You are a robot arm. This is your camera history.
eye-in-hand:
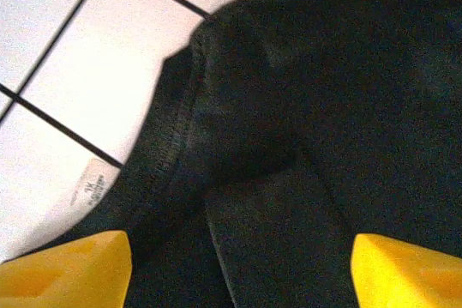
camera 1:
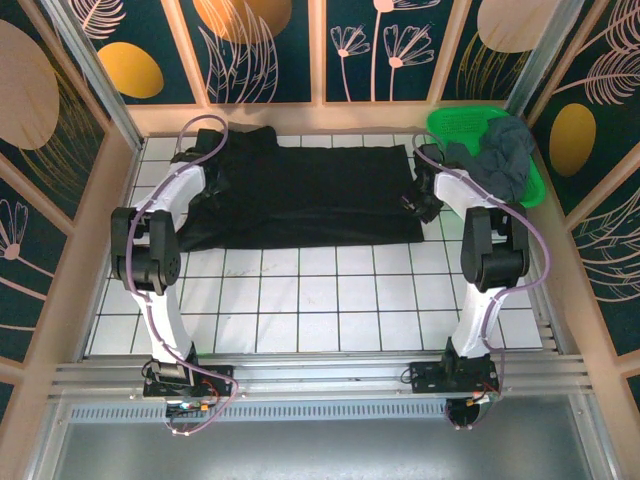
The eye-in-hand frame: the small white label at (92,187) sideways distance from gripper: 0.083 meters to the left
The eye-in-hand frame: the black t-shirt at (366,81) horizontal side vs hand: Right
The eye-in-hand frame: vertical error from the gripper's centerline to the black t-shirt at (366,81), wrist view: 0.013 meters up
